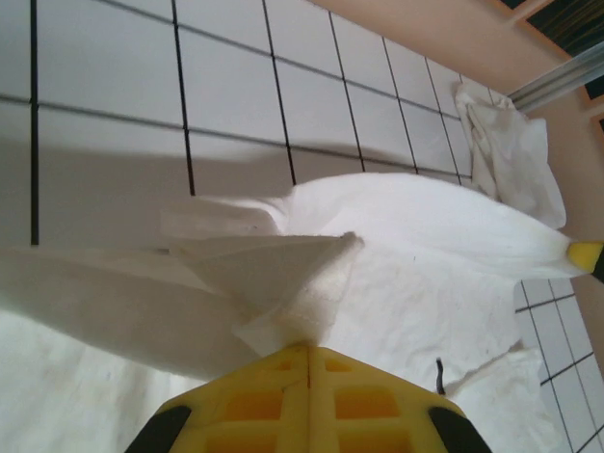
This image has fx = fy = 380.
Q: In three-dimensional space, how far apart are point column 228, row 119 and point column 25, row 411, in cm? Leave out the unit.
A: 24.5
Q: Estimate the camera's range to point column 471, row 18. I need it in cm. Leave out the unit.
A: 55.0
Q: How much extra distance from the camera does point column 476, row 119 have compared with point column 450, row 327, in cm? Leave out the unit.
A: 16.4
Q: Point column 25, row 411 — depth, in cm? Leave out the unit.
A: 19.4
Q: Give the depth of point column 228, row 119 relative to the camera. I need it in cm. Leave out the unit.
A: 32.9
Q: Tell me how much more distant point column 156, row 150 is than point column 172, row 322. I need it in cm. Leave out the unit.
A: 10.8
